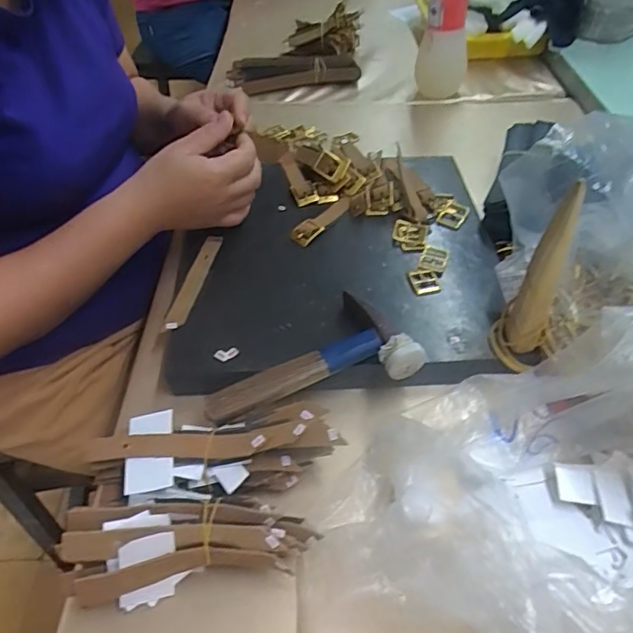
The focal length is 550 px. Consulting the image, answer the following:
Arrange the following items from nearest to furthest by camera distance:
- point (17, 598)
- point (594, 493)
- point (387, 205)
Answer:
1. point (594, 493)
2. point (387, 205)
3. point (17, 598)

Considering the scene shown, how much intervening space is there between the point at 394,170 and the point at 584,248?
8.45 inches

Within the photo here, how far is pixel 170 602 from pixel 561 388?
0.287 metres

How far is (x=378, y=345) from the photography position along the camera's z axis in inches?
16.63

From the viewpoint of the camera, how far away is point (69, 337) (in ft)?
1.794

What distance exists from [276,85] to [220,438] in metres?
0.578

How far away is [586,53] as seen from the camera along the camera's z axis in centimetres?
81.4

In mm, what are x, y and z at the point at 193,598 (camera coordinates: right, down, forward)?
(-76, 175, 341)

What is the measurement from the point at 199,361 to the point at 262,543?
0.526ft

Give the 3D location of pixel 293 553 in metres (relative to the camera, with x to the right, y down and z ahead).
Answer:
(-0.015, 0.148, 0.342)

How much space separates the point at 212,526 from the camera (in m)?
0.332

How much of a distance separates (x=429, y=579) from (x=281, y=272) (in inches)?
11.65

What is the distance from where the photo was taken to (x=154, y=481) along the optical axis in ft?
1.164

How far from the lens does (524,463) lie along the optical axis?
389mm

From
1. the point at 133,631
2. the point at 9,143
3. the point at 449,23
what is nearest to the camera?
the point at 133,631

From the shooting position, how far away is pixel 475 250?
52.4cm

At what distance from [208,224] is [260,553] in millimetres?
301

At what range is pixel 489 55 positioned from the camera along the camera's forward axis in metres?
0.814

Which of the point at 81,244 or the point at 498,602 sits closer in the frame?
the point at 498,602

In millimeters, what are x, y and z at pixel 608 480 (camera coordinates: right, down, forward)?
(198, 111, 371)

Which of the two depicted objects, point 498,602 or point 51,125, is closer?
point 498,602

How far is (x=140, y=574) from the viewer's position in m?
0.321

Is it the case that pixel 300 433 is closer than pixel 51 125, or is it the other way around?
pixel 300 433
